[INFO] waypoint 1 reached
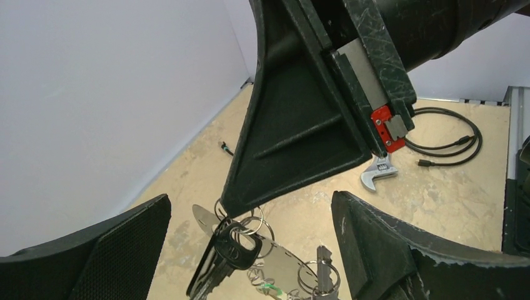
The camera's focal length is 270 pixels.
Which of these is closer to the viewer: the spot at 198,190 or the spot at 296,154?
the spot at 296,154
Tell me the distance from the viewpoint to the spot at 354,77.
10.5 centimeters
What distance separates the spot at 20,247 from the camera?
52.5 centimeters
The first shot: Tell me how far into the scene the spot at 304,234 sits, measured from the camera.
48.0 centimeters
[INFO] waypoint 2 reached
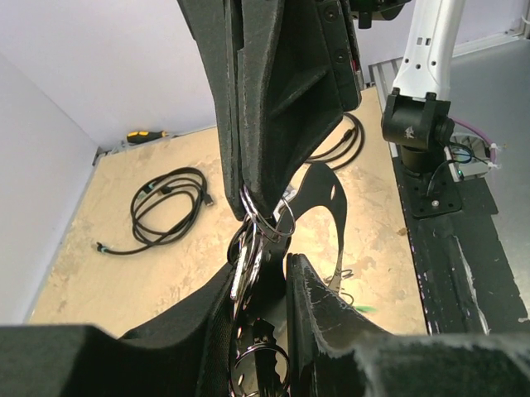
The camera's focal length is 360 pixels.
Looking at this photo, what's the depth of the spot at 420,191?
53.0 centimeters
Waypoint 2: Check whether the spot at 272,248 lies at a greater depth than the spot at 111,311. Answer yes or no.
no
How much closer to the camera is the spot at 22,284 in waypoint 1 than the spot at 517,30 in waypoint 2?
59.7 centimeters
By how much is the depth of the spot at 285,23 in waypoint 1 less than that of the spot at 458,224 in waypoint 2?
36.9 centimeters
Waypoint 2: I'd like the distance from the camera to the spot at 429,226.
49.9 centimeters
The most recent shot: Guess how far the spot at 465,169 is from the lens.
52.1 centimeters
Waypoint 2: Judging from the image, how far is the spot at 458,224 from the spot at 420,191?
7.6 centimeters
